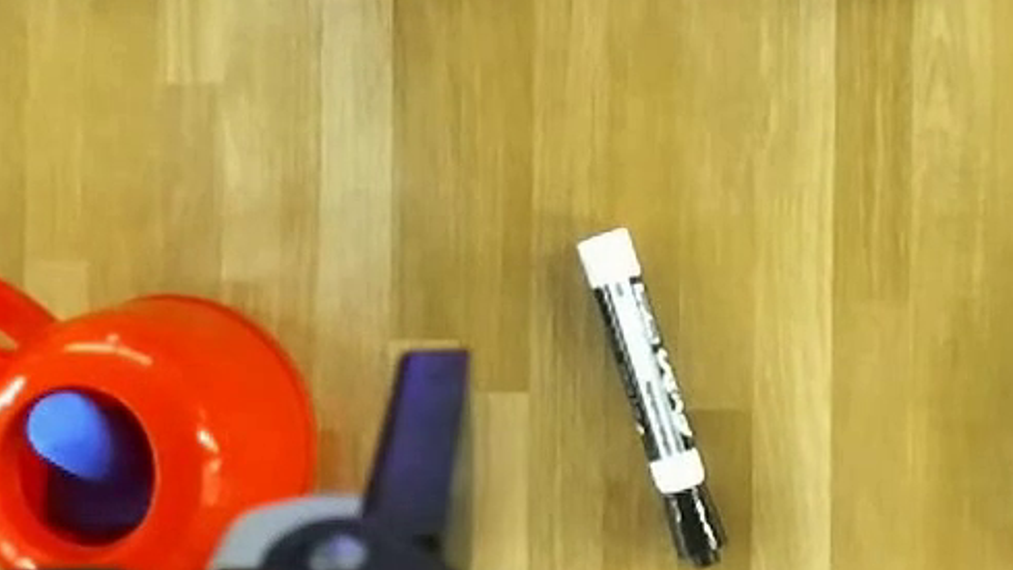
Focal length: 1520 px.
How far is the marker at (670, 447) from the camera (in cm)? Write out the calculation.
True size ≈ 12.0 cm
Opposite edges: (600, 235), (709, 564)
Size in pixels = √((709 - 600)² + (564 - 235)²) = 347 px
Depth = focal length × true size / size in pixels = 1520 × 12.0 / 347 = 52.6 cm
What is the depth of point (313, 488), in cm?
56.5
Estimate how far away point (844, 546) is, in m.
0.536
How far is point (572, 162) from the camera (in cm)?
55.1
